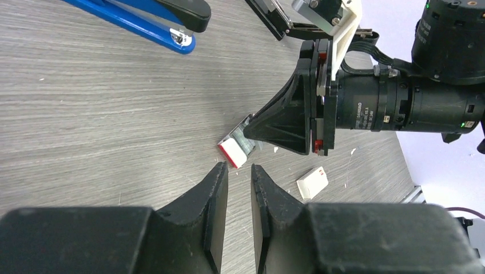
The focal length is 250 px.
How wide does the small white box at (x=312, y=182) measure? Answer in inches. 1.4 inches.
